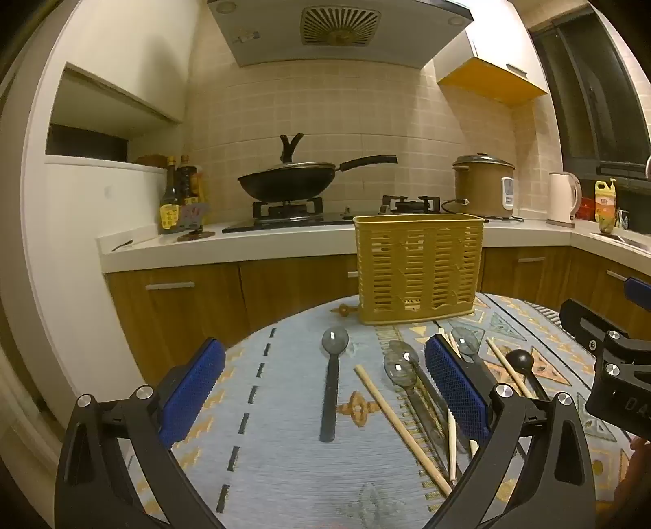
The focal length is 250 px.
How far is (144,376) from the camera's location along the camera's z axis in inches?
22.39

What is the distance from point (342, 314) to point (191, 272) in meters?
0.344

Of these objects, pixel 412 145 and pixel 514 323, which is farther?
pixel 412 145

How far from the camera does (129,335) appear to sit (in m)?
0.526

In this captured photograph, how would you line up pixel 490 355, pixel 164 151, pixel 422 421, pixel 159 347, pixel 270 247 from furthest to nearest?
pixel 164 151
pixel 159 347
pixel 270 247
pixel 490 355
pixel 422 421

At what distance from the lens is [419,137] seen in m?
0.996

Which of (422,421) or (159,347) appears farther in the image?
(159,347)

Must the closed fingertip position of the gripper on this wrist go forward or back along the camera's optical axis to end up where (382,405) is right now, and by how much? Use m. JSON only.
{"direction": "forward", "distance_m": 0.071}

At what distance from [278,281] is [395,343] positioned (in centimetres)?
30.1

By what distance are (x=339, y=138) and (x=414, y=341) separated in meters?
0.949

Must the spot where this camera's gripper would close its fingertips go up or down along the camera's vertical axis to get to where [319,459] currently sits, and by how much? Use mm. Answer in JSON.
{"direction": "down", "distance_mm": 110}

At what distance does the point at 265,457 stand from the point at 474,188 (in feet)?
3.229

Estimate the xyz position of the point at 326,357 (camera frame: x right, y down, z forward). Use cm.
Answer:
(0.2, 10.3, 28.2)

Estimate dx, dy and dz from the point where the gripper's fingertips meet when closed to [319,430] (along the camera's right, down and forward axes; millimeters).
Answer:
(-5, 101, 50)

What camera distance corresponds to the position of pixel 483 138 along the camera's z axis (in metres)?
1.003

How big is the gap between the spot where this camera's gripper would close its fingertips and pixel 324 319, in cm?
24.5

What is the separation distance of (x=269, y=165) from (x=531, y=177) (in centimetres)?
137.4

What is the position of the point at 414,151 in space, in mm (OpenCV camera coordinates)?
(415, -543, 1015)

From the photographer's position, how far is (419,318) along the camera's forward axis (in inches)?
13.20

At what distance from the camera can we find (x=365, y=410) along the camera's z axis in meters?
0.198

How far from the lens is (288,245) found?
19.10 inches

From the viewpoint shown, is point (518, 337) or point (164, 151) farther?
point (164, 151)

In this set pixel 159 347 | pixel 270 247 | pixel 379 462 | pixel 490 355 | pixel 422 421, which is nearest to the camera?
pixel 379 462

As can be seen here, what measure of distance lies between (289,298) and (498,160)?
2.832 ft

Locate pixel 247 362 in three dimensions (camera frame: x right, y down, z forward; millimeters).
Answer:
(-94, 112, 277)

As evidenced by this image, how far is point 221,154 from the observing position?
0.949m

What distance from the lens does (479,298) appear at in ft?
1.237
